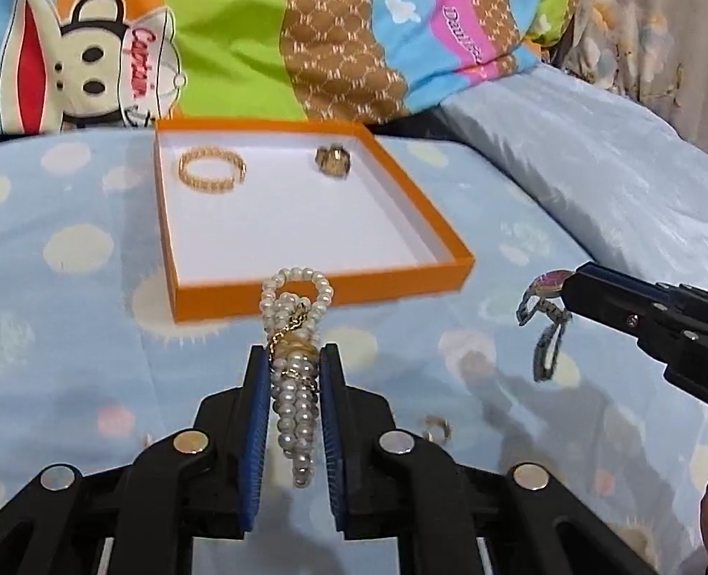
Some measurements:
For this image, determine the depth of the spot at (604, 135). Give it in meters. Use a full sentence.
The spot at (604, 135) has a depth from the camera of 0.671 m.
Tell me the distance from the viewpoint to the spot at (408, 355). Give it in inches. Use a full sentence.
Seen from the camera, the spot at (408, 355) lies at a depth of 10.6 in.
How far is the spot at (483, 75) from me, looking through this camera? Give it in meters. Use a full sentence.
Along the camera's viewing axis, the spot at (483, 75) is 0.629 m out.
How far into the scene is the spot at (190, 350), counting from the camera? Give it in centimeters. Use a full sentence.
The spot at (190, 350) appears at a camera distance of 22.6 cm.
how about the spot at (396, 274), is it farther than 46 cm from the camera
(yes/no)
no
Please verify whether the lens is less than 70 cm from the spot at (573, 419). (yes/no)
yes
